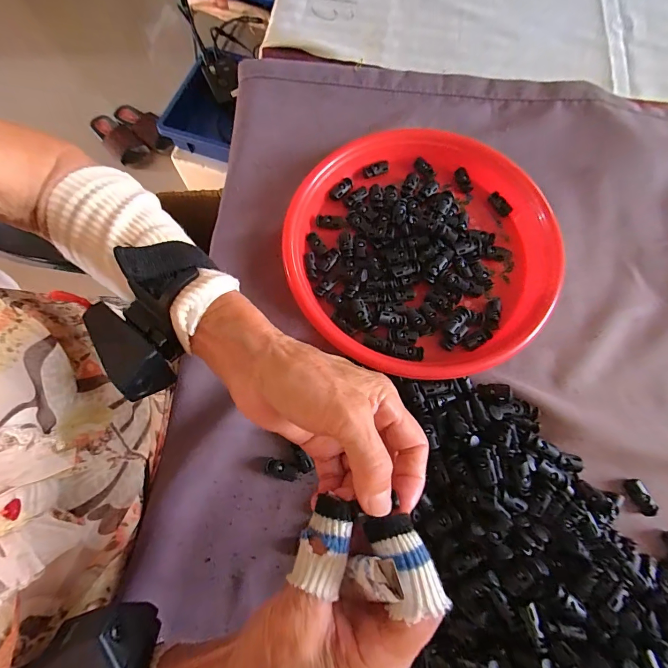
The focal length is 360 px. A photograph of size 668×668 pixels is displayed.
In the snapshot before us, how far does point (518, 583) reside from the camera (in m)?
0.249

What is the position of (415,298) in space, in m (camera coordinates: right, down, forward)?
(0.077, -0.034, 0.343)

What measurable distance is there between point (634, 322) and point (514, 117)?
0.829ft

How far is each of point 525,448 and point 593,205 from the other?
0.262m

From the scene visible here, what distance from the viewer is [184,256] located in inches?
8.58

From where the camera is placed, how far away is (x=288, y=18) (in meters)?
0.460

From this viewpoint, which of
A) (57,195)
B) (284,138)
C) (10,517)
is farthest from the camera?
(284,138)

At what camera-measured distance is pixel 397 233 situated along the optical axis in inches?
13.86

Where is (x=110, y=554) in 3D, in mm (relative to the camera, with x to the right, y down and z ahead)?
(-164, 162, 266)

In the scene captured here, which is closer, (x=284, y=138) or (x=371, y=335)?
(x=371, y=335)

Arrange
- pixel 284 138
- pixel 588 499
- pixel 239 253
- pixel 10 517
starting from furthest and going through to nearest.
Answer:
pixel 284 138 → pixel 239 253 → pixel 588 499 → pixel 10 517

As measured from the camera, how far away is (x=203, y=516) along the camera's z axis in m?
0.298

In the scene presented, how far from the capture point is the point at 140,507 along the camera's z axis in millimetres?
289

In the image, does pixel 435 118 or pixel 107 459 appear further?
pixel 435 118

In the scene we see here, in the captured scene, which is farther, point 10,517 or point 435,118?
point 435,118

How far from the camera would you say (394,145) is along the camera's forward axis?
1.254ft

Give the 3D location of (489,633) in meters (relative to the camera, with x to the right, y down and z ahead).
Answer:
(0.105, 0.203, 0.246)

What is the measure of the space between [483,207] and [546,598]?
34.2 cm

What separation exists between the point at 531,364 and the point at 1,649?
0.406 m

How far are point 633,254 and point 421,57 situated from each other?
33.2cm

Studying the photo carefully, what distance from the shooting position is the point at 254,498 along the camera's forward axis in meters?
0.303

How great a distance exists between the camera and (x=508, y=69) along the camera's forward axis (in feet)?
1.455

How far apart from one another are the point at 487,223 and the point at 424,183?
0.078 metres
